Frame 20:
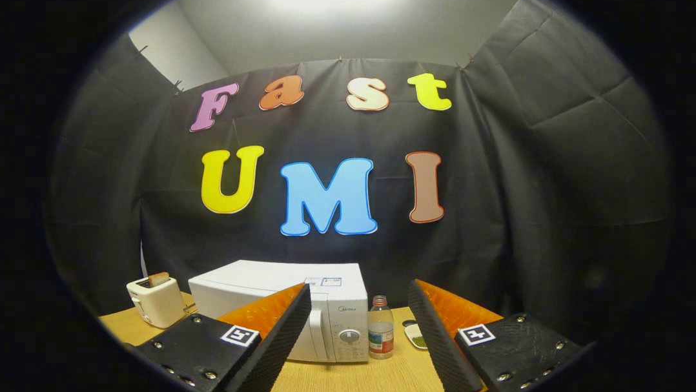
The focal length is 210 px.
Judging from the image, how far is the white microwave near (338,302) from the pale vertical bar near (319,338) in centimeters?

9.7

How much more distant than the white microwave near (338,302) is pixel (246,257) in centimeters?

39.6

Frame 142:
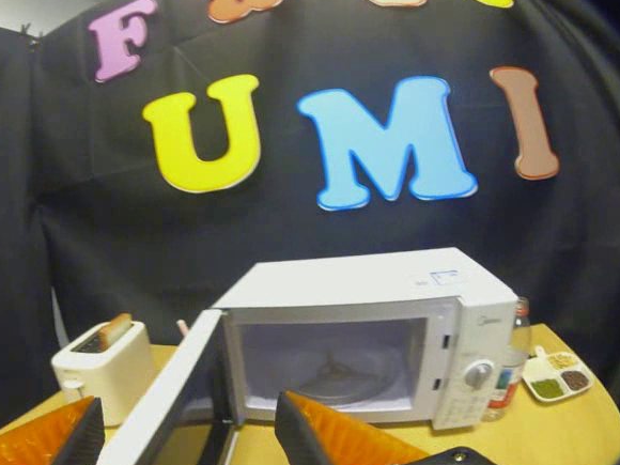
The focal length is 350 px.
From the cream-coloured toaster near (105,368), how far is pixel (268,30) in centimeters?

92.0

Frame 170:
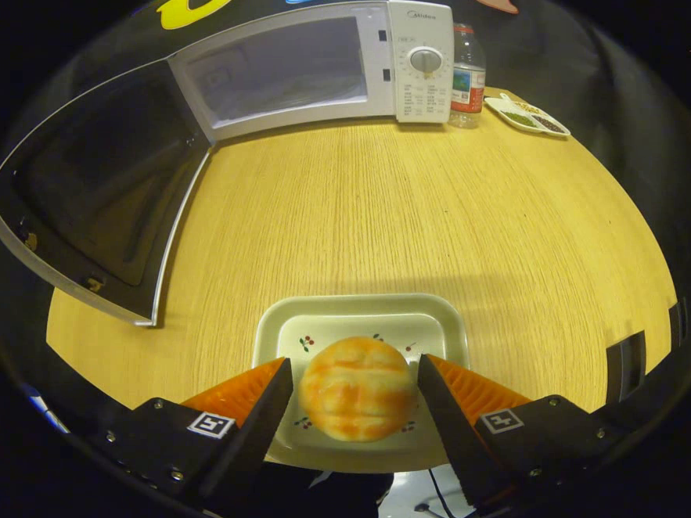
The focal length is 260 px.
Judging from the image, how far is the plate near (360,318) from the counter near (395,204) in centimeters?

13.7

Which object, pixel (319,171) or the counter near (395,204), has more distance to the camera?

pixel (319,171)

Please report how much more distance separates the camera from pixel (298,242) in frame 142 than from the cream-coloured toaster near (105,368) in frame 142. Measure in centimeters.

35.9

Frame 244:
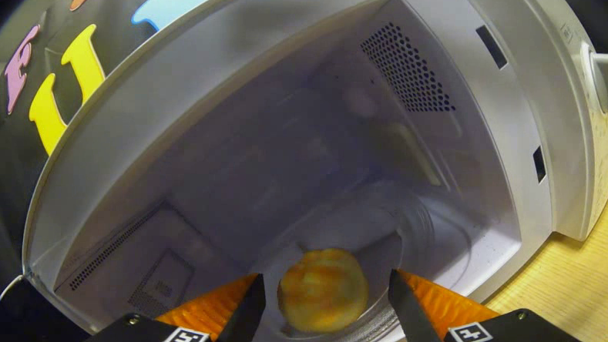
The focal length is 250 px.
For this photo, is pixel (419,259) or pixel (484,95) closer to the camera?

pixel (484,95)

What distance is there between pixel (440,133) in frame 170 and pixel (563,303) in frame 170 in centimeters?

29.9

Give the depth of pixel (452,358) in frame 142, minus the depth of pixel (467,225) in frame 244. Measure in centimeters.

24.3

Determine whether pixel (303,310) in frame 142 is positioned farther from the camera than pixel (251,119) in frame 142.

No

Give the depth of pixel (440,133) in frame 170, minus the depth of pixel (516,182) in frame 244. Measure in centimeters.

21.6

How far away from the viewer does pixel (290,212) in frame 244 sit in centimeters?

32.1

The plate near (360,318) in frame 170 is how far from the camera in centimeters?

19.8

